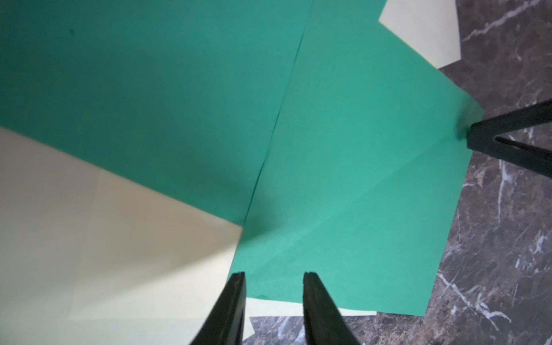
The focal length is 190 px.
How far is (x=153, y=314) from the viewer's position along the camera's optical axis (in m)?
0.104

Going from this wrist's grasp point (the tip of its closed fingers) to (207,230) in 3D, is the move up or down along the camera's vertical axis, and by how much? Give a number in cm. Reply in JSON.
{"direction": "up", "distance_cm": 2.0}

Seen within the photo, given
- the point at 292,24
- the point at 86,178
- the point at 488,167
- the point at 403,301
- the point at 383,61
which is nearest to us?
the point at 86,178

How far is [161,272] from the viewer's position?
0.103 m

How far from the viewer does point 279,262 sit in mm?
125

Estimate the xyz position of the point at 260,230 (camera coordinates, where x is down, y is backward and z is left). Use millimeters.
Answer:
(34, -119, 8)

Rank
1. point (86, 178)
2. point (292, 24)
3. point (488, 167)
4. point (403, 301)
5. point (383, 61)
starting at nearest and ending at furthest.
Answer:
point (86, 178)
point (292, 24)
point (383, 61)
point (403, 301)
point (488, 167)

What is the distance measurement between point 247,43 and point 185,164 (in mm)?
71

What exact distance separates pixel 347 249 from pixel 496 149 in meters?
0.135

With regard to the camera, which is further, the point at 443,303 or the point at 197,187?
the point at 443,303

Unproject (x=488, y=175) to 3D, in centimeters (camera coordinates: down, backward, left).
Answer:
(0.3, -19.0, -21.2)

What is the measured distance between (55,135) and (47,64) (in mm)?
28

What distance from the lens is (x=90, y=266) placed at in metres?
0.093

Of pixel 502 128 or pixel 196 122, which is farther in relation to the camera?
pixel 502 128

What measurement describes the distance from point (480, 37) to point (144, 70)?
0.264 metres

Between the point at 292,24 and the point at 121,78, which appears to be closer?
the point at 121,78

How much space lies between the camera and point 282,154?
11.9 cm

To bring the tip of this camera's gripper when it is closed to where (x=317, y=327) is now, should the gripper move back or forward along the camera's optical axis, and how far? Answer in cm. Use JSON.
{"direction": "back", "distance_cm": 2.7}

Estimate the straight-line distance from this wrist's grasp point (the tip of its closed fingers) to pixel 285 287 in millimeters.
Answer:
39

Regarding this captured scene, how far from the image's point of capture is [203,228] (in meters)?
0.108

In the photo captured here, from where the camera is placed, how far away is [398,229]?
6.17 inches

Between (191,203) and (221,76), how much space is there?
66 mm

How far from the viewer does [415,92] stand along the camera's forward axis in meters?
0.150

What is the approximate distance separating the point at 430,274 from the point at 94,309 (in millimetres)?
245

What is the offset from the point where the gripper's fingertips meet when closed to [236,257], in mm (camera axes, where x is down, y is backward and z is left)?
(-3, -20, 23)

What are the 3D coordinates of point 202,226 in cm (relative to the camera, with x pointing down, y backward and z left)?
(2.8, -10.8, 4.0)

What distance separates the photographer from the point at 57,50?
0.083 meters
